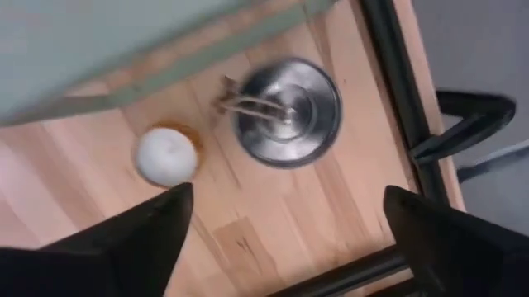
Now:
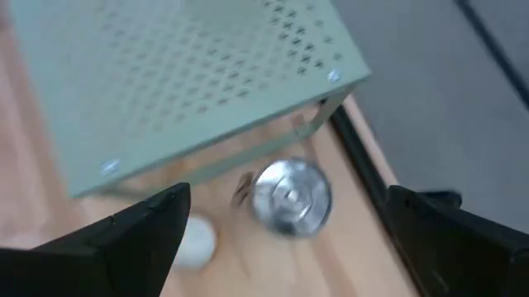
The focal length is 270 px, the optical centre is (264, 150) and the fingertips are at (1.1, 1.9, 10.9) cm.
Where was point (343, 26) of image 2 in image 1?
out of view
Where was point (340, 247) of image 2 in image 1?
[344, 158]
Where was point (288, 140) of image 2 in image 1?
[292, 20]
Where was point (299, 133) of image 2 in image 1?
[308, 7]
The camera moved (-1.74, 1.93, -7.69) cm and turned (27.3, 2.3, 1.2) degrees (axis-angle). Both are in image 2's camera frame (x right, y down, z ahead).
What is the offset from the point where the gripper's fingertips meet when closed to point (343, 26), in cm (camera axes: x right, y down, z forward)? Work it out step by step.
Match in image 1: out of view, so can't triangulate
Estimated depth ~ 21.3 cm
Right of the camera = (x - centre x) * depth / focal length = (343 - 264) * 21.3 / 270 = 6.2 cm
Down from the camera = (y - centre y) * depth / focal length = (26 - 150) * 21.3 / 270 = -9.8 cm
From the fingertips = (right, down, depth) - fingertips = (6.2, -9.8, 21.3) - (1.1, 1.9, 10.9) = (5.1, -11.7, 10.4) cm
Is that point where the fingertips would close? no
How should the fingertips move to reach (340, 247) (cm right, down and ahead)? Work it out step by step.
Match in image 1: (344, 158)
Lens distortion: small
With the camera's turn undone = (344, 158) rotated by (-27.3, -2.3, -1.2) degrees = (344, 297)
Parallax in y = 297 - 247 = 50 px
Pixels from centre = 297 - 150 = 147 px
Depth = (focal length * move down - pixels from centre * move ahead) / parallax = (270 * 1.93 - 147 * (-7.69)) / 50 = (521.1 - (-1130.43)) / 50 = 1651.53 / 50 = 33.0 cm
Right of the camera = (x - centre x) * depth / focal length = (340 - 264) * 33.0 / 270 = 9.3 cm
Down from the camera = (y - centre y) * depth / focal length = (247 - 150) * 33.0 / 270 = 11.9 cm
From the fingertips = (right, down, depth) - fingertips = (9.3, 11.9, 33.0) - (1.1, 1.9, 10.9) = (8.2, 10.0, 22.1) cm
Is that point where the fingertips would close? no
